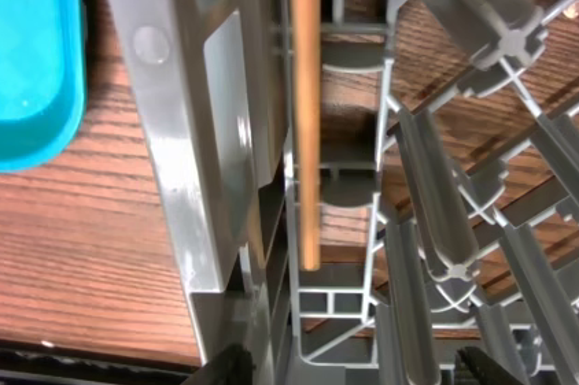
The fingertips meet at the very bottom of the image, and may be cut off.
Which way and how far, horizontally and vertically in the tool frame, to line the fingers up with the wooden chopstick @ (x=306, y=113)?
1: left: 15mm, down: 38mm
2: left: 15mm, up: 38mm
2
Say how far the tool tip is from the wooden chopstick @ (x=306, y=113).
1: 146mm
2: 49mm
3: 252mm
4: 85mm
4
